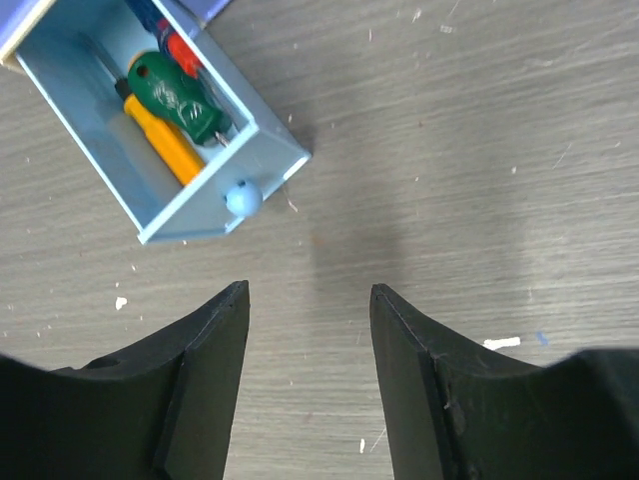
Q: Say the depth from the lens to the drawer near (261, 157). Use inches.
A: About 7.1 in.
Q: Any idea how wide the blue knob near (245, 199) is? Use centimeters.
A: About 1.8 cm.
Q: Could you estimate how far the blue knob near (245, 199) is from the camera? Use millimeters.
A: About 193 mm.
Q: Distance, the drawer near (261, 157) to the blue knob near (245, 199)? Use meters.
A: About 0.023 m.
